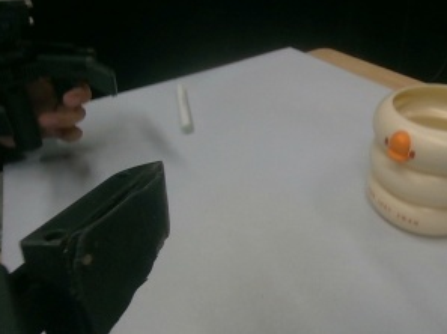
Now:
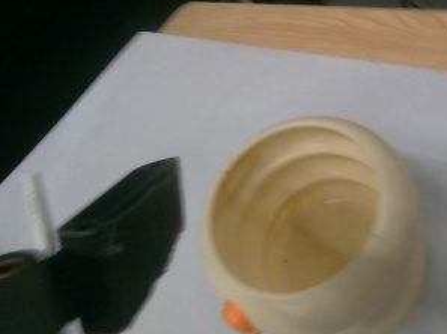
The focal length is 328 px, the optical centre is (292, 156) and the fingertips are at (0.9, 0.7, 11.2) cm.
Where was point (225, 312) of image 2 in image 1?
[395, 135]
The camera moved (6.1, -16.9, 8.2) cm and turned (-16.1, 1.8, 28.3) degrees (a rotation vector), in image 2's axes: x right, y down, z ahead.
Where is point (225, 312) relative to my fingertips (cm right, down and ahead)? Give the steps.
Match in image 1: (395, 135)
Lens distortion: small
Corrected for the turn = (395, 135) rotated by (16.1, -1.8, -28.3) degrees = (345, -6)
Shift in y = -6 − 312 = -318 px
Pixels from centre = -6 − 156 = -162 px
Depth = (focal length × move down − pixels from centre × move ahead) / shift = (328 × (-16.9) − (-162) × 8.2) / (-318) = (-5543.2 − (-1328.4)) / (-318) = -4214.8 / (-318) = 13.3 cm
Right of the camera = (x − centre x) × depth / focal length = (225 − 292) × 13.3 / 328 = -2.7 cm
Down from the camera = (y − centre y) × depth / focal length = (312 − 156) × 13.3 / 328 = 6.3 cm
Offset = (right, down, depth) − fingertips = (-2.7, 6.3, 13.3) − (0.9, 0.7, 11.2) = (-3.6, 5.6, 2.1) cm
Would the fingertips close on that exact spot? no
